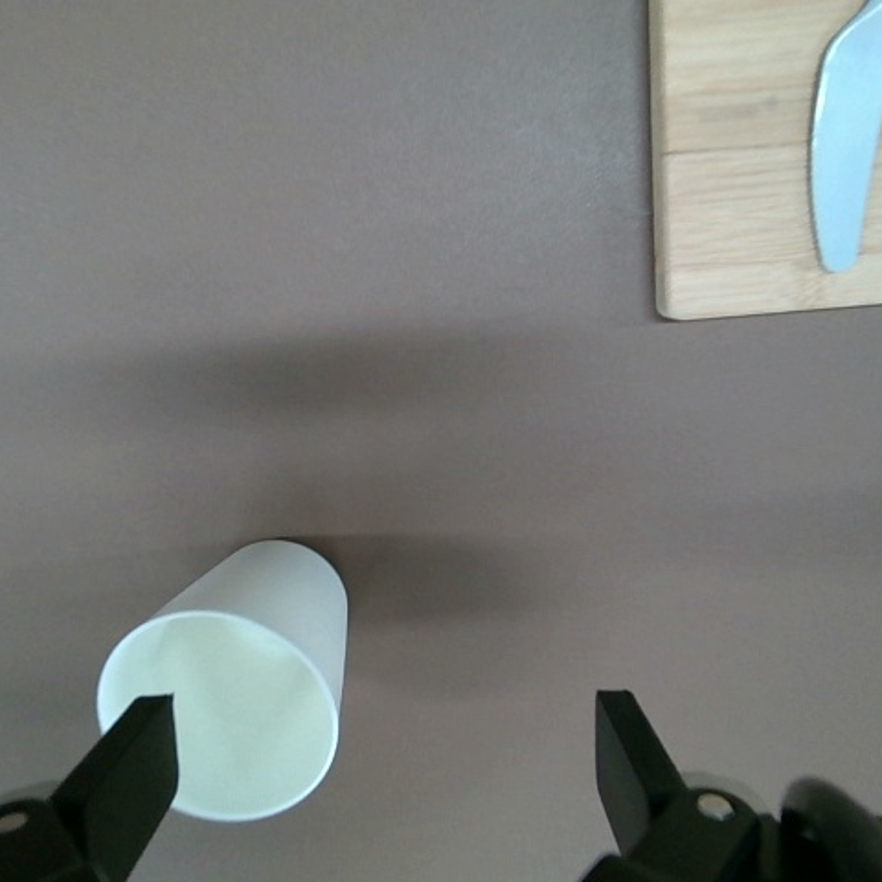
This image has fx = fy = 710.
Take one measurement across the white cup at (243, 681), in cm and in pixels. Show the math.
Actual size: about 7.5 cm
Opposite edges: (178, 598), (320, 780)
Size in pixels = sqrt((320 - 178)^2 + (780 - 598)^2) = 231 px
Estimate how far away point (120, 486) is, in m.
0.288
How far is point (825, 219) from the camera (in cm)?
23.9
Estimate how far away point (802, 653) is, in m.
0.292
